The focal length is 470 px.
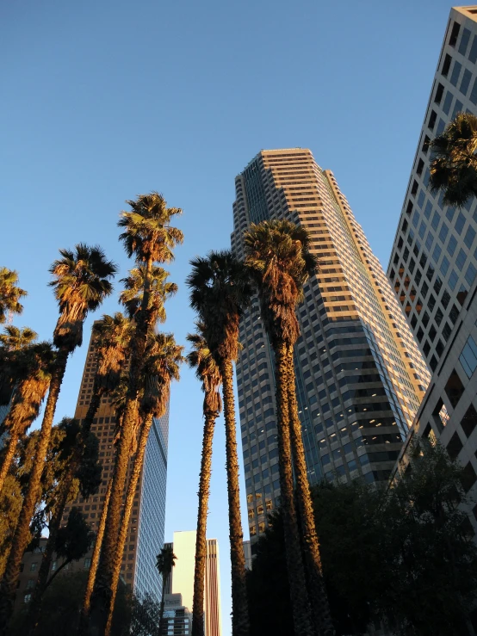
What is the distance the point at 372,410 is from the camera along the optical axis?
76.5 meters

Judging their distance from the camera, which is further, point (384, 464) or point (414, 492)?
point (384, 464)

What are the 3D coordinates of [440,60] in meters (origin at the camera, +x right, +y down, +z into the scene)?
(22.93, -29.23, 53.78)

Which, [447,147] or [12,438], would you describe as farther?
[12,438]

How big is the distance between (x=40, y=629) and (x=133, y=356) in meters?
36.3

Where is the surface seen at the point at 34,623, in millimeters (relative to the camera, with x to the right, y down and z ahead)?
(-10325, 15498, 24016)

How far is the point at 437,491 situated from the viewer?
25.1m

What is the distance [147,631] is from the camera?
2254 inches

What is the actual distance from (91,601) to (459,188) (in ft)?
78.6

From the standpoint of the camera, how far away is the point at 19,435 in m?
30.2

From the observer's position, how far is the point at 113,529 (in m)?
19.4

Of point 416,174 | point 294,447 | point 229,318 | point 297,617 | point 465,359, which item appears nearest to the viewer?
point 297,617

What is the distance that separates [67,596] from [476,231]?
5543 centimetres

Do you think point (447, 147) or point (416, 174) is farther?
point (416, 174)

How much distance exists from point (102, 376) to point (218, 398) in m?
8.00

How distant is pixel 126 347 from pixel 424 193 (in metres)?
46.4

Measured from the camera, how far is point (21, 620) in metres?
45.4

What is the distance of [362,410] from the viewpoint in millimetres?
76562

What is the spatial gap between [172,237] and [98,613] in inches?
757

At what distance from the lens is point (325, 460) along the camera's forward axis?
247 feet

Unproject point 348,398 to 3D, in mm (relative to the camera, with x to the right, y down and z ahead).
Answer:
(18223, 13292, 78625)

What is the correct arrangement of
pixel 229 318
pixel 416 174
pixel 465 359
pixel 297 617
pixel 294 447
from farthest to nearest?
pixel 416 174
pixel 465 359
pixel 229 318
pixel 294 447
pixel 297 617

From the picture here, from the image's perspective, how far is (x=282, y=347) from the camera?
22.9 meters
